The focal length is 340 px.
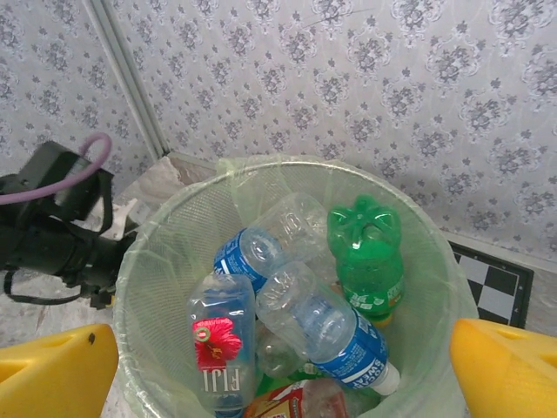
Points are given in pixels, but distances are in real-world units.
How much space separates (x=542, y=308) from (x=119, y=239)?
604 mm

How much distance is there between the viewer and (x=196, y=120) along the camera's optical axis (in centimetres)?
79.1

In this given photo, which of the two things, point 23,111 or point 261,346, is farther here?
point 23,111

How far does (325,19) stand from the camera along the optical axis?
1.628 ft

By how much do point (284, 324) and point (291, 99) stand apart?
0.45 metres

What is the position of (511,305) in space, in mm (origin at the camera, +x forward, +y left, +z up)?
(472, -325, -135)

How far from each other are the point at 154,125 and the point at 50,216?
1.958 ft

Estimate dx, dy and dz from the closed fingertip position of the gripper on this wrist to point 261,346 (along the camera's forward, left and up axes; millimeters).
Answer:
(239, 19, -98)

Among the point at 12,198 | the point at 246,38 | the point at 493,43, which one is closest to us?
the point at 12,198

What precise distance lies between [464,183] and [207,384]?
497 mm

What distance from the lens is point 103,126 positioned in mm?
773

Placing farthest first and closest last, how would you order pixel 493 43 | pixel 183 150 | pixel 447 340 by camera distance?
pixel 183 150, pixel 493 43, pixel 447 340

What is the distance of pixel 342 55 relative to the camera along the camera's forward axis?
1.707 feet

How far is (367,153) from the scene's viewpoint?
0.62m

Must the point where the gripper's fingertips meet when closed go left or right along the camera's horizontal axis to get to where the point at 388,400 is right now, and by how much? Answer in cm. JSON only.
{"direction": "right", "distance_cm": 6.0}

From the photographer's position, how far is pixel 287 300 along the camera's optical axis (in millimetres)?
294

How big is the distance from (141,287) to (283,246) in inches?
5.36

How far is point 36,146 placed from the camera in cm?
66.0

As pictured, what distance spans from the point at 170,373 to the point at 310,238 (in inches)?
6.90

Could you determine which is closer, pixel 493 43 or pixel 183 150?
pixel 493 43

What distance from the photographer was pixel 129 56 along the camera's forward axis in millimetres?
750

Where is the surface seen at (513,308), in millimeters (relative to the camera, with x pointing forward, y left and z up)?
(469, -326, -139)

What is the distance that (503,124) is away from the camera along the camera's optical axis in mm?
472

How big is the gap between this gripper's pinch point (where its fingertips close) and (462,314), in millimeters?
174

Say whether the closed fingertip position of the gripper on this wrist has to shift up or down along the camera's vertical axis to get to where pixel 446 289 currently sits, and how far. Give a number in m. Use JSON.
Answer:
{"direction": "down", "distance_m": 0.021}

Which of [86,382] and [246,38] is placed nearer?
[86,382]

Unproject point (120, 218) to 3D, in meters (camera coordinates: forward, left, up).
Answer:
(0.424, 0.199, -0.011)
